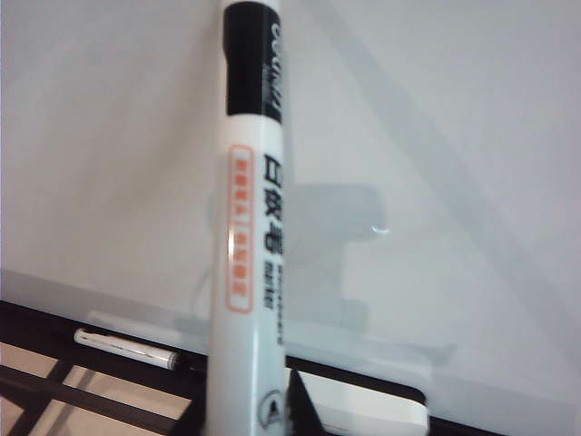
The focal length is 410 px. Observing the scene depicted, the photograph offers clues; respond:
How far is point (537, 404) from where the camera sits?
26.2cm

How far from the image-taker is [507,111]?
0.13 meters

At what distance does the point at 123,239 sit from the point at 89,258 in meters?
0.06

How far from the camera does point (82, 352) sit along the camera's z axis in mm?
407

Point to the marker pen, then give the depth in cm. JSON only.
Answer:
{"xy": [250, 236], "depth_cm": 8.6}

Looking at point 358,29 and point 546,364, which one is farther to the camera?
point 546,364

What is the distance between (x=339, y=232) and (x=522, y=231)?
0.08 m

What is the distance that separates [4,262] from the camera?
1.195 feet

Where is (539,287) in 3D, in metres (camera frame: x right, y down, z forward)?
(0.108, 0.031, 0.183)

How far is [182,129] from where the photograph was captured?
0.585ft

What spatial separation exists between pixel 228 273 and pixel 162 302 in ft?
0.85

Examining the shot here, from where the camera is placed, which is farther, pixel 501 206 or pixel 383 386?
pixel 383 386

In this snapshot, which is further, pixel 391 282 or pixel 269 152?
pixel 391 282

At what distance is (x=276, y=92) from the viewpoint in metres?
0.09

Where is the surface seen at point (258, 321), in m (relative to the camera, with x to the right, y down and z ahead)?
(-0.008, 0.021, 0.083)

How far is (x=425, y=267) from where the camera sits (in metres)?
0.20

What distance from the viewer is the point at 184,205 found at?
220 mm

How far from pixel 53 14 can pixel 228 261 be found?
5.25 inches
